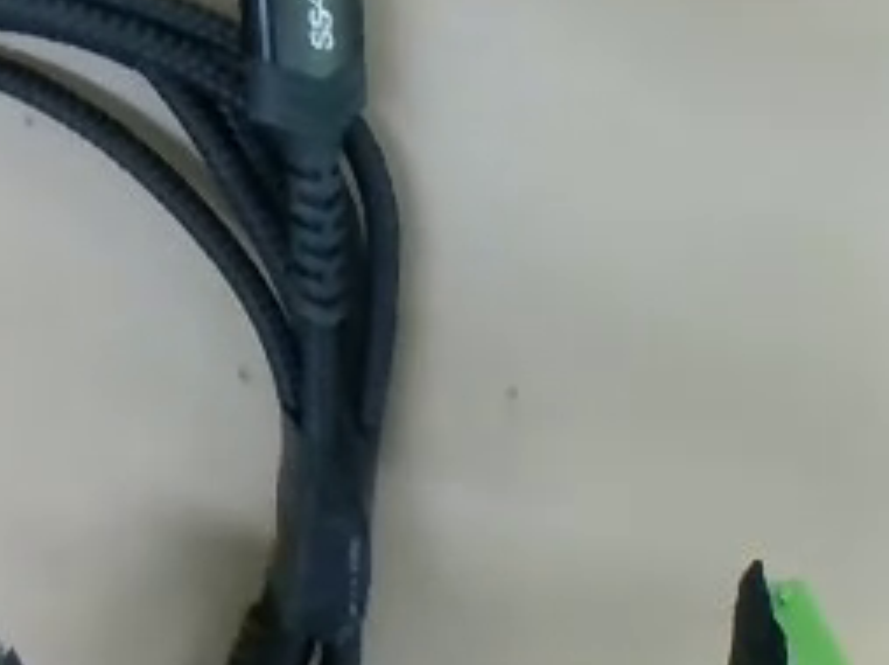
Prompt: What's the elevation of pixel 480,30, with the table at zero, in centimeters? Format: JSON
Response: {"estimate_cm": 0.0}

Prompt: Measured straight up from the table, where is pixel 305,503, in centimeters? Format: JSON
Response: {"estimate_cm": 1.6}

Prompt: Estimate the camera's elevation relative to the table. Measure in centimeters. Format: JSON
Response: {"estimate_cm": 15.7}

